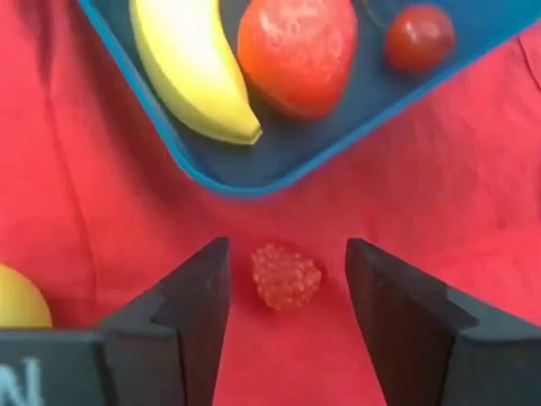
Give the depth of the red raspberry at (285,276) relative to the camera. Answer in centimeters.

14.1 cm

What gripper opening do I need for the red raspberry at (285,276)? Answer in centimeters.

2.7 cm

